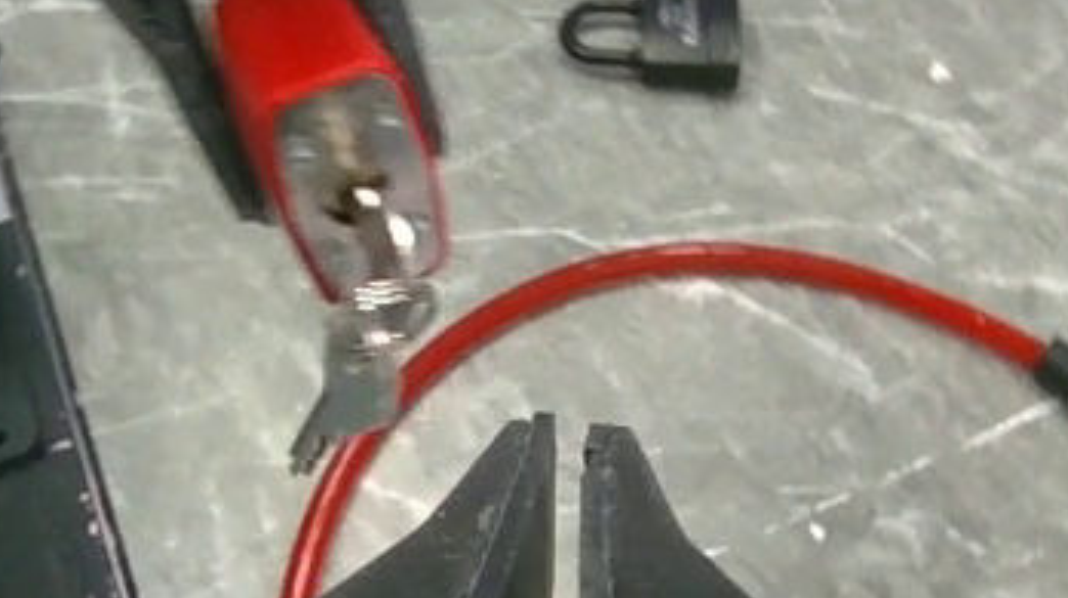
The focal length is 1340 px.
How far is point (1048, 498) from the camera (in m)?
0.559
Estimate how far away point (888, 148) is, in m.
0.646
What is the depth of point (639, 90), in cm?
65.3
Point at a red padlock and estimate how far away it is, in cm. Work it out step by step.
Location: (326, 118)
Opposite edges: (253, 159), (410, 97)
Size in the image = √((410 − 253)² + (159 − 97)²) = 169 px
Actual size ≈ 1.9 cm
Distance from the camera = focal length × actual size ÷ size in the image = 1340 × 1.9 ÷ 169 = 15.1 cm
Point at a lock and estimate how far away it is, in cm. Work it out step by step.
Location: (685, 19)
Opposite edges: (560, 38), (741, 38)
Size in the image = 741 − 560 = 181 px
Actual size ≈ 8.9 cm
Distance from the camera = focal length × actual size ÷ size in the image = 1340 × 8.9 ÷ 181 = 65.9 cm
